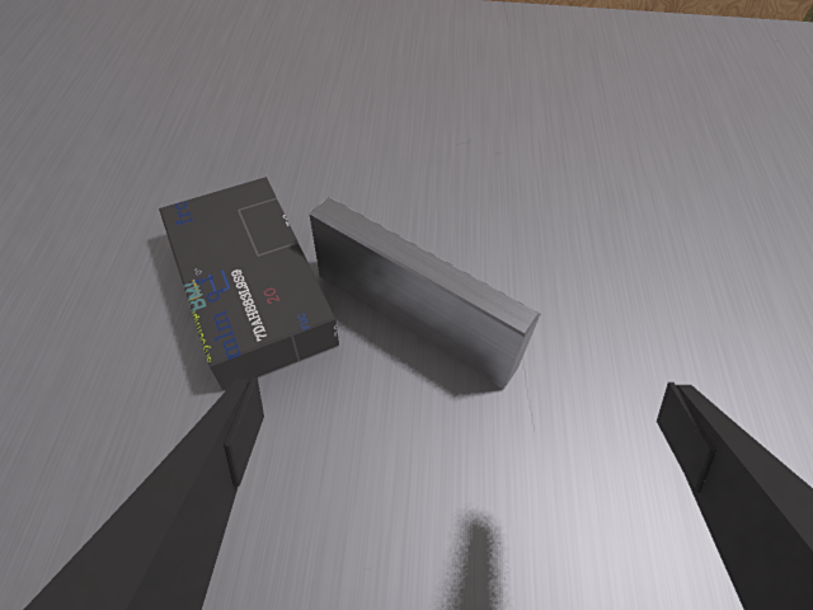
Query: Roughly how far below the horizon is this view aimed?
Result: 56°
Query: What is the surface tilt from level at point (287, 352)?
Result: 90°
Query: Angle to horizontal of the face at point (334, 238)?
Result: 90°
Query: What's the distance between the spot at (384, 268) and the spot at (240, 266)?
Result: 0.055 metres
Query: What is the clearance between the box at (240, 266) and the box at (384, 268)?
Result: 0.005 metres
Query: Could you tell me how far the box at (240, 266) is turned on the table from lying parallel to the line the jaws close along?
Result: 63°
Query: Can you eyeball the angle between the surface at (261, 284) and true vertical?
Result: 90°
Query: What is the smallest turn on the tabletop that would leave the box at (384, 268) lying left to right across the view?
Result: 35°
